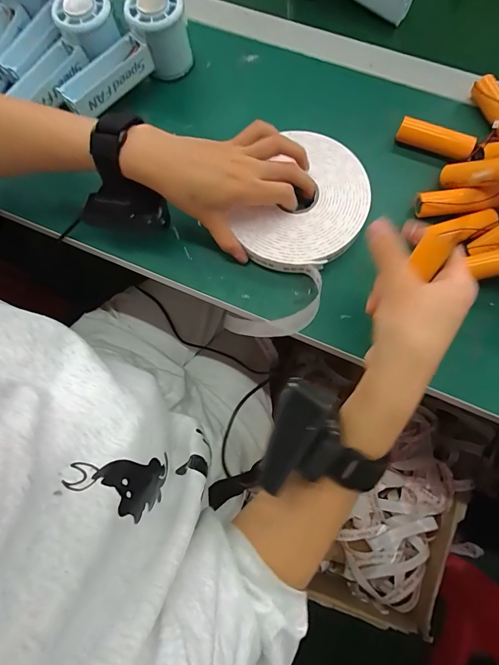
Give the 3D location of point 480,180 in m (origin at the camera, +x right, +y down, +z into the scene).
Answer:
(0.202, -0.133, 0.303)

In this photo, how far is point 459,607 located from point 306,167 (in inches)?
37.82

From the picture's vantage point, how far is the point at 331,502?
25.6 centimetres

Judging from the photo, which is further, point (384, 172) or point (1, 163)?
point (384, 172)

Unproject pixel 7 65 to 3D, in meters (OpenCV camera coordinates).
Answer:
(-0.240, -0.266, 0.366)

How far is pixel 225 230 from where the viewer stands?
1.022ft

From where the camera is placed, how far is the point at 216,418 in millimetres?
465

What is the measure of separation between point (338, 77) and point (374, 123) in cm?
6.5

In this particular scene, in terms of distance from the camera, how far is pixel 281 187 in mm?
301

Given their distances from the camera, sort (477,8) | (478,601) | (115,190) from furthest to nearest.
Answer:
(478,601) > (477,8) > (115,190)

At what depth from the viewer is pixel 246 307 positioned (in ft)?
1.07

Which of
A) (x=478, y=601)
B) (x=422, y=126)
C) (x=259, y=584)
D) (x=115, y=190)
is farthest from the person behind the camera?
(x=478, y=601)

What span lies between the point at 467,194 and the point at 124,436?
345mm

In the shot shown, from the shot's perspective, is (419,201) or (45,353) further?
(419,201)

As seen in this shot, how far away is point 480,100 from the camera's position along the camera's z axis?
347 millimetres

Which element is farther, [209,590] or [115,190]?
[115,190]

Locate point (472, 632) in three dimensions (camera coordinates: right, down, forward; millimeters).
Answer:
(458, 616, 703)

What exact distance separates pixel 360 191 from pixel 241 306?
0.505 ft

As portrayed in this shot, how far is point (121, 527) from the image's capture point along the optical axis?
0.18m

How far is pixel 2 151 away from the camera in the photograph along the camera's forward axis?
0.30 metres

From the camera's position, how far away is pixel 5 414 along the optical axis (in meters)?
0.20

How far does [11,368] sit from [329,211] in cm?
27.6
